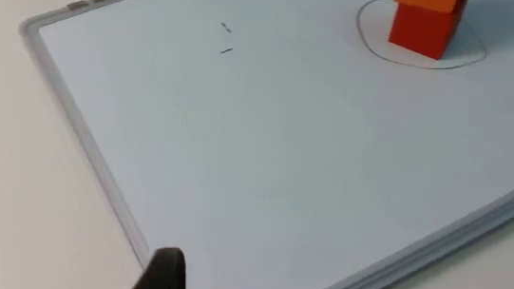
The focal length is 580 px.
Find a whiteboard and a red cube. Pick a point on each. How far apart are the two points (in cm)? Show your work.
Whiteboard: at (255, 144), depth: about 48.6 cm
Red cube: at (424, 30), depth: about 52.3 cm
Gap in the image plane: about 18.3 cm
Depth gap = 52.3 - 48.6 = 3.7 cm
Straight-line distance = sqrt(gap in the image plane^2 + depth gap^2) = sqrt(18.3^2 + 3.7^2) = 18.7 cm
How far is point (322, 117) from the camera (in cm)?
50.3
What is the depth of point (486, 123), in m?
0.494
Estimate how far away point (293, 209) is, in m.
0.444
